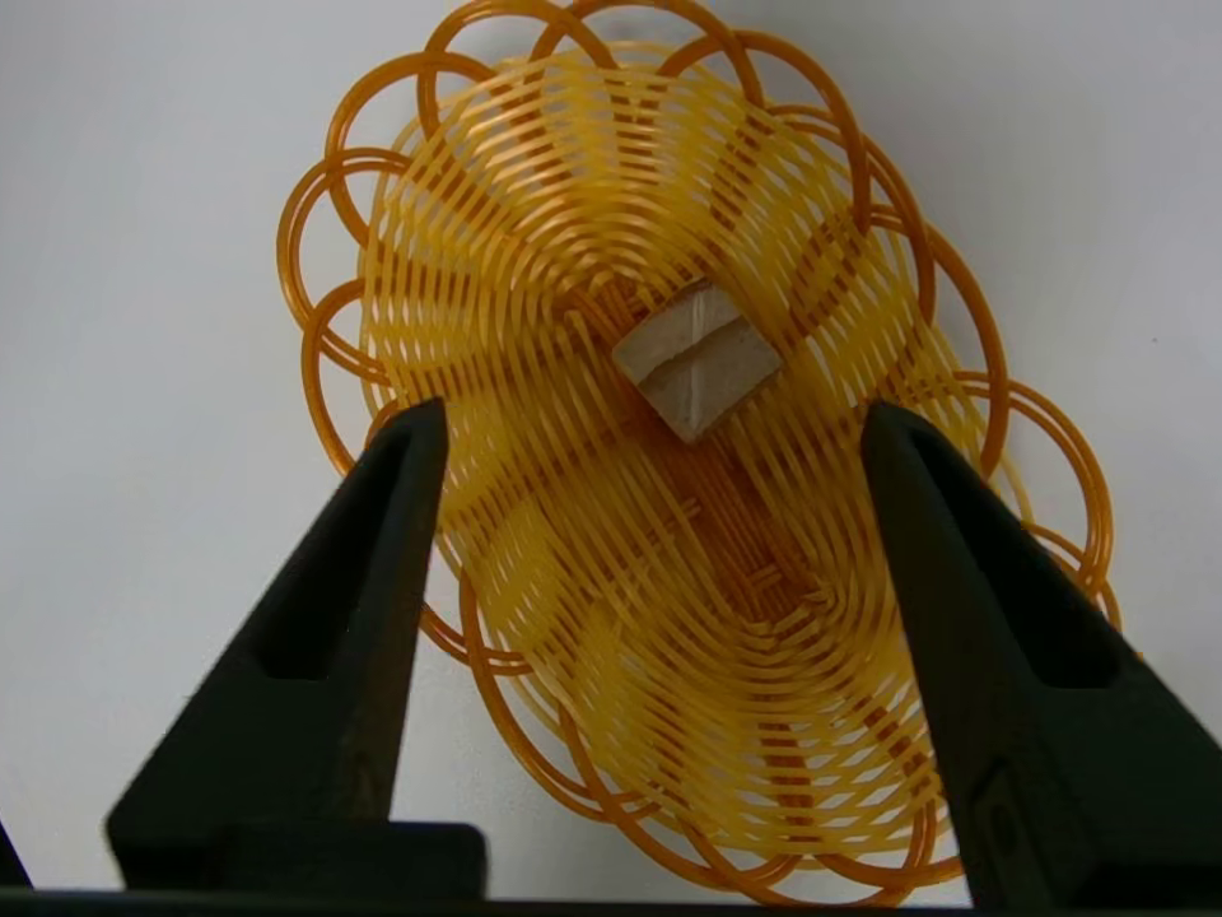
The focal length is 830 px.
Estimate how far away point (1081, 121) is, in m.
0.215
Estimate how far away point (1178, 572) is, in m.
0.201
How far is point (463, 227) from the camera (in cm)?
18.8
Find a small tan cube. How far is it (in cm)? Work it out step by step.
Pixel: (699, 362)
Edge pixels: (647, 399), (744, 318)
Apparent size = sqrt((744 - 647)^2 + (399 - 318)^2) = 126 px
Real size: about 2.7 cm
Depth = focal length * real size / apparent size = 830 * 2.7 / 126 = 17.8 cm
